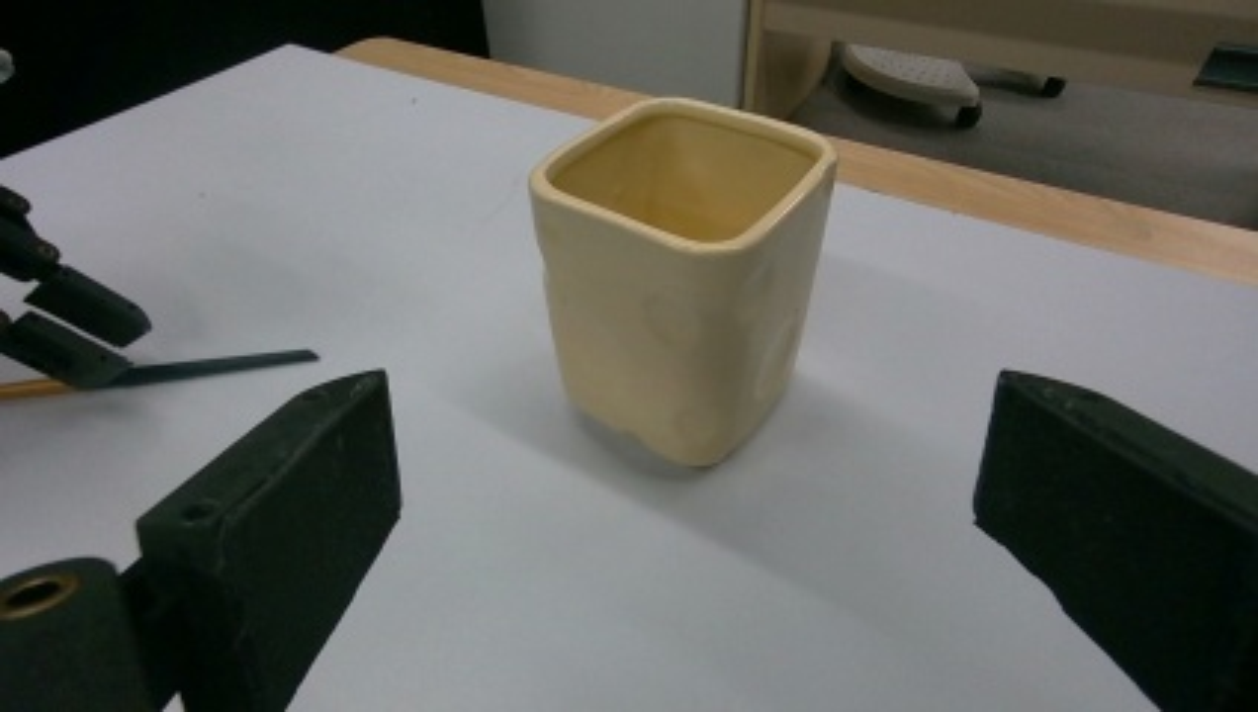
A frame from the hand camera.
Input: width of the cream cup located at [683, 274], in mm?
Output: 97mm
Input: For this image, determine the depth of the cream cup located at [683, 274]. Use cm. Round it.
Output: 18cm
